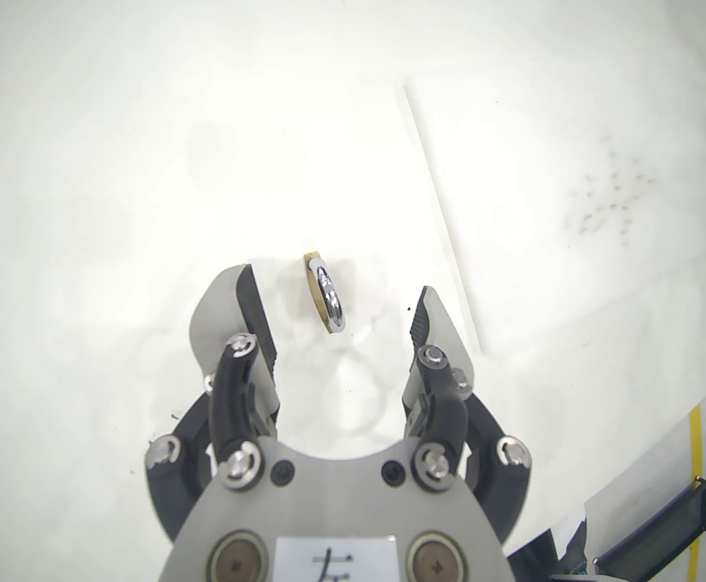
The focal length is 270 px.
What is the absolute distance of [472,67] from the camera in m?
0.174

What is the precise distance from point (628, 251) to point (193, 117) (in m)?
0.342

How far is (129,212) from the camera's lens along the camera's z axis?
0.496 ft

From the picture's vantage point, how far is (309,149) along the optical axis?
16.4 cm

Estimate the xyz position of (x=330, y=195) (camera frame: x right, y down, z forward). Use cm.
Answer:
(-0.8, -6.1, 16.8)

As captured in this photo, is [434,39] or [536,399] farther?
[536,399]

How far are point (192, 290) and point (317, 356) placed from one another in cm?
8.9

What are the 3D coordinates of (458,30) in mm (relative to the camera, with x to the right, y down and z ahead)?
(80, -183, 171)

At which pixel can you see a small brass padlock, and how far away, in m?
(325, 294), 0.139 m

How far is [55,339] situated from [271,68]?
0.700ft

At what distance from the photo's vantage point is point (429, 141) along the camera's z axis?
6.86 inches

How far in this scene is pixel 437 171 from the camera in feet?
0.579

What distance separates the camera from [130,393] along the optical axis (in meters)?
0.160

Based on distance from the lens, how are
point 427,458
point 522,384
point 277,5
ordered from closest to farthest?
point 427,458
point 277,5
point 522,384

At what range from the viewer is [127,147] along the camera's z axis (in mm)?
148

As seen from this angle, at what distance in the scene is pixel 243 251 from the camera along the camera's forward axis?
0.163m

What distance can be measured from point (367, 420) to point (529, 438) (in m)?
0.142

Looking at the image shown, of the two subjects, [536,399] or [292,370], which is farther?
[536,399]
